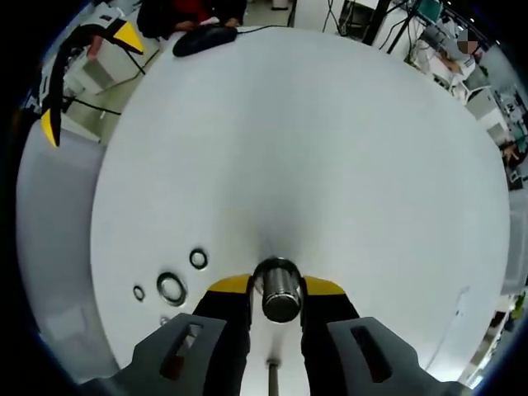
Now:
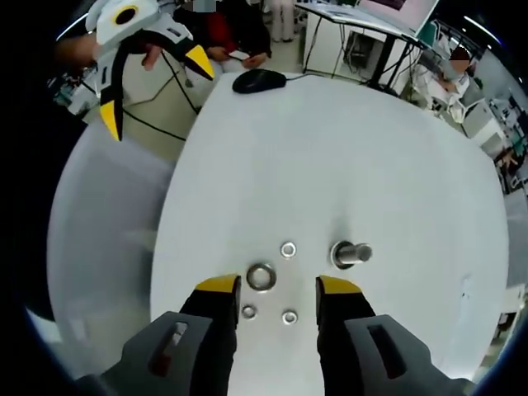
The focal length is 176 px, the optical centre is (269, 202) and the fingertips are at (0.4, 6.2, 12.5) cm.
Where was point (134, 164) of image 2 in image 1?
[73, 158]
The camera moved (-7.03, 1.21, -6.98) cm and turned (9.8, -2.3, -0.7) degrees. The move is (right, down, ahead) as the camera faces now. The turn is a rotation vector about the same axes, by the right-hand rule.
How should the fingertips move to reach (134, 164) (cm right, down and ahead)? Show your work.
In image 1: (73, 158)
Lens distortion: too large to triangulate
Depth ~ 20.8 cm
Right of the camera ~ -20.9 cm
Down from the camera ~ -5.8 cm
From the fingertips = (right, down, depth) - fingertips = (-20.9, -5.8, 20.8) - (0.4, 6.2, 12.5) = (-21.3, -12.0, 8.3) cm
If I closed now, would that point be between the fingertips? no
